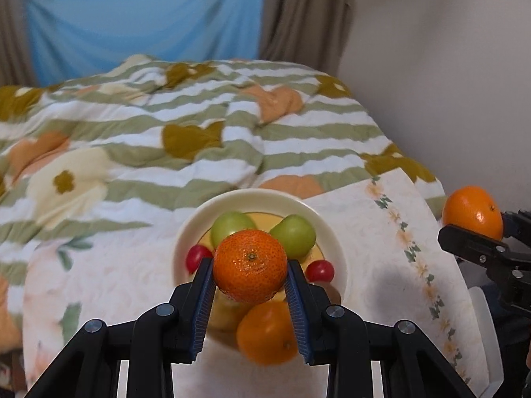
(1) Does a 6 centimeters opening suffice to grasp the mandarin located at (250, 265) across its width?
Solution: yep
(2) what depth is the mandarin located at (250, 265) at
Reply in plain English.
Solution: It's about 10.0 centimeters away.
